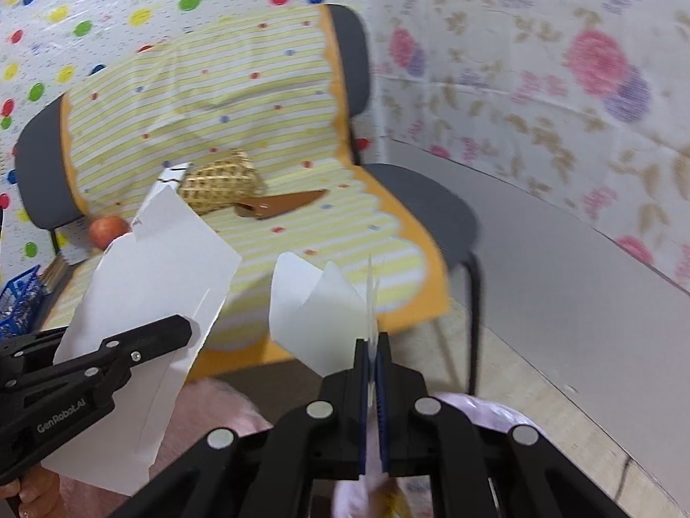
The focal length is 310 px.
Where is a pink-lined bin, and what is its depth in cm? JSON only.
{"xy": [353, 517], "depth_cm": 28.6}
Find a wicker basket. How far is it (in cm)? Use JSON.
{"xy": [219, 180], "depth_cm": 42.8}
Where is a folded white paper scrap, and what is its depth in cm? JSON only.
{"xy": [316, 316], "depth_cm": 12.9}
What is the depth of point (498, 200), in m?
0.61
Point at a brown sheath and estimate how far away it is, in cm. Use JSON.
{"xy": [280, 204], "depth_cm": 43.2}
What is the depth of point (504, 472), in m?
0.06
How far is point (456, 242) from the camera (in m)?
0.33
